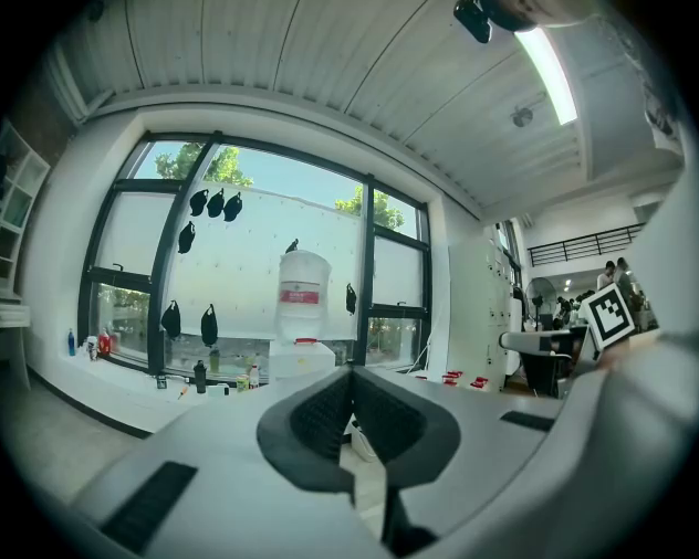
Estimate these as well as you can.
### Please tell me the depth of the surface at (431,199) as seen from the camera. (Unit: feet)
6.8 feet.

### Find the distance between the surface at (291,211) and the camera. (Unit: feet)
4.8 feet.

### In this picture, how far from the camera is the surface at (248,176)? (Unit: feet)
4.4 feet.

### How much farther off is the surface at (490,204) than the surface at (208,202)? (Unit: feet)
3.6 feet.

